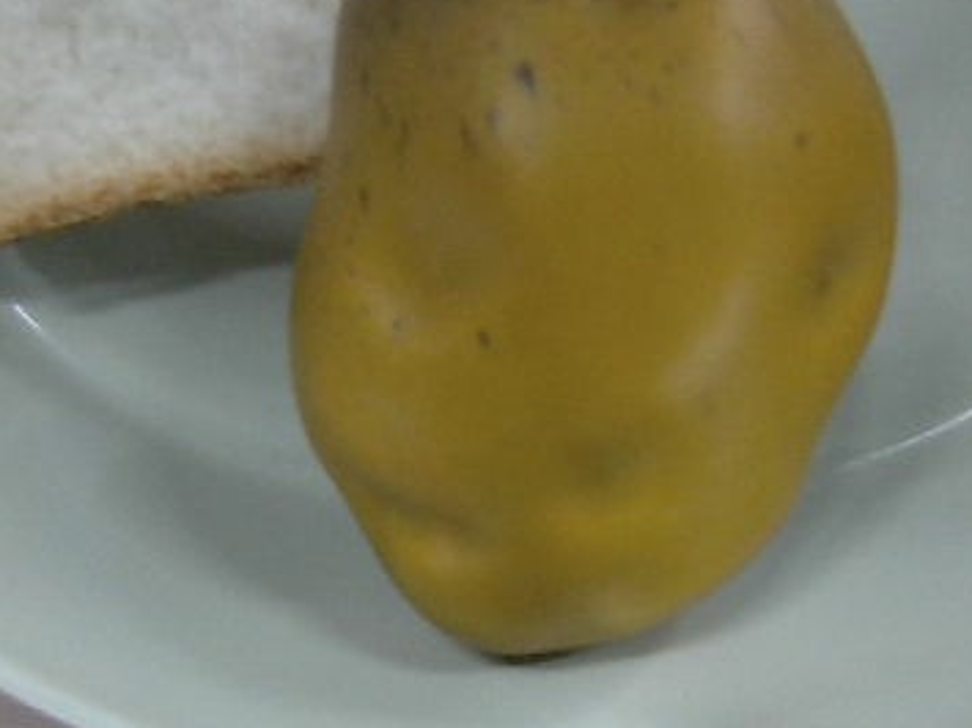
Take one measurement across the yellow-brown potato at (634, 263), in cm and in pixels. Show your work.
True span ≈ 6.3 cm
Edge pixels: (300, 263), (888, 263)
Span in the image = 888 − 300 = 588 px
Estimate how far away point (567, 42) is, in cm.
11.7
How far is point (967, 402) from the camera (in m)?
0.18
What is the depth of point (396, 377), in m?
0.13
